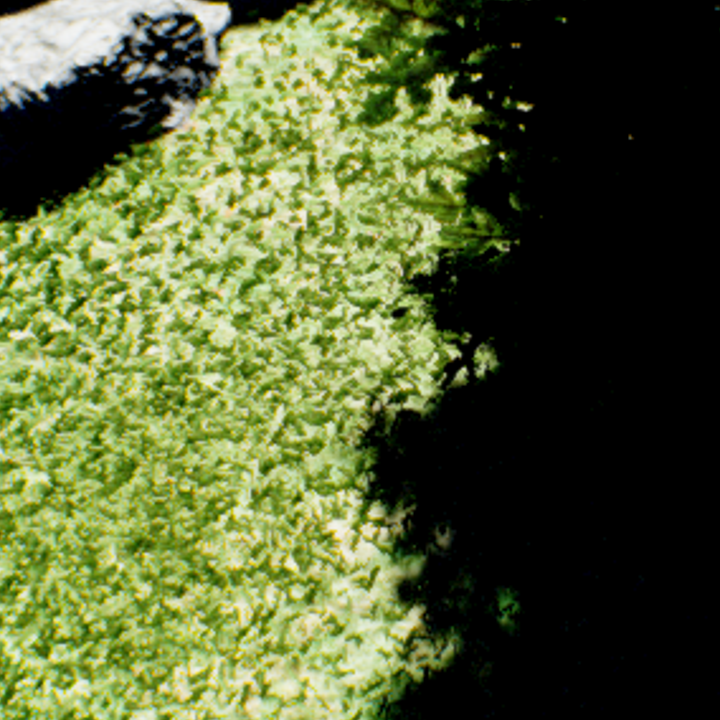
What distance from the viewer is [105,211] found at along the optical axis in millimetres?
5937

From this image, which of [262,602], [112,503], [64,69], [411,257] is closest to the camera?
[262,602]

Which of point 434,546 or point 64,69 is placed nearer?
point 434,546

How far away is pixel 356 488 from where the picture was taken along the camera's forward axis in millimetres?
4621

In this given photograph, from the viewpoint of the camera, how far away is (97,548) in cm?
465

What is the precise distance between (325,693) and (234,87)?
172 inches

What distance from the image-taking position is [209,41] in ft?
20.8

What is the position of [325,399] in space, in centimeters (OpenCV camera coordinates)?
(-16, 21, 492)

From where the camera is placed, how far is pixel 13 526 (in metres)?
4.85

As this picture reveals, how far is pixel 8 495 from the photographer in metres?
4.95

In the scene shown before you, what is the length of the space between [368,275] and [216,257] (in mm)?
1035

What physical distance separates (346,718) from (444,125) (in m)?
3.88

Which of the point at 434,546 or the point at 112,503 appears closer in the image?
the point at 434,546

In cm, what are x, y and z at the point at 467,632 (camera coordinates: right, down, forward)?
(57, 136, 416)

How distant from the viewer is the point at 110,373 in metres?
5.21

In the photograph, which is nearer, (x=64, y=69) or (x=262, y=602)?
(x=262, y=602)

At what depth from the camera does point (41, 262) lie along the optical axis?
5.80m

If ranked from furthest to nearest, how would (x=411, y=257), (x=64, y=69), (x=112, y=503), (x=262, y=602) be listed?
(x=64, y=69), (x=411, y=257), (x=112, y=503), (x=262, y=602)

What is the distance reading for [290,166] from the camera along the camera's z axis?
5.80m

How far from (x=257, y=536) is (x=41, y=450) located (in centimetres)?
137

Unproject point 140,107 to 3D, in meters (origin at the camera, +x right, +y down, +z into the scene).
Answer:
(-1.50, -1.83, 6.06)

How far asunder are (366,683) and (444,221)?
2710mm

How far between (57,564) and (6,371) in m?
1.31
